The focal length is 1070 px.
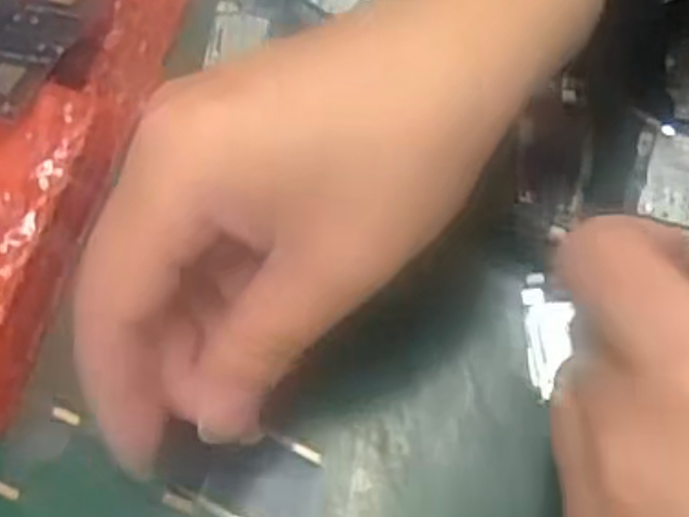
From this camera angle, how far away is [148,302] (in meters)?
0.24

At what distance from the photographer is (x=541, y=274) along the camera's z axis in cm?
30.0

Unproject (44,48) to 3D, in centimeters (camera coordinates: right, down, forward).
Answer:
(-8.7, -6.1, 30.9)

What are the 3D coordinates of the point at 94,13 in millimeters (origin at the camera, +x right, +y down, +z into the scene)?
(-79, -78, 337)

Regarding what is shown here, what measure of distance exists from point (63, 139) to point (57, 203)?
0.062 feet

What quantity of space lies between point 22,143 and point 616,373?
175 millimetres

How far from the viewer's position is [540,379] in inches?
11.46

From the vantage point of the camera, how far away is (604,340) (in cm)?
20.5

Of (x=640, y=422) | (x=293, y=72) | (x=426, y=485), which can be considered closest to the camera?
(x=640, y=422)

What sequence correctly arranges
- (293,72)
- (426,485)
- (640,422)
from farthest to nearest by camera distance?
(426,485) > (293,72) > (640,422)

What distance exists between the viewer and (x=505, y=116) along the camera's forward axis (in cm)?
24.2

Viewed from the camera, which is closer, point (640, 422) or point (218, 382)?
point (640, 422)

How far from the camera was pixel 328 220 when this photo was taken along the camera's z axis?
0.23m

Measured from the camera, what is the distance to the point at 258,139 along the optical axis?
22.7 centimetres

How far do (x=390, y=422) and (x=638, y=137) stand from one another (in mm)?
112

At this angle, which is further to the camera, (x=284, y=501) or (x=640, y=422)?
(x=284, y=501)

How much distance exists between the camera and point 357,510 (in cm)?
28.1

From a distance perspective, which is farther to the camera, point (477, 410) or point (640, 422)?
point (477, 410)

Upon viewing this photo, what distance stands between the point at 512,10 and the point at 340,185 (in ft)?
0.19

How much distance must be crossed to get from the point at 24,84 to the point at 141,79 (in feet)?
0.14

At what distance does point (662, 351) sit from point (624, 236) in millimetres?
30

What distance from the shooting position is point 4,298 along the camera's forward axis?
278 mm

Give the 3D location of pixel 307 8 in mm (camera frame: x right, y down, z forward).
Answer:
(-12, -80, 339)
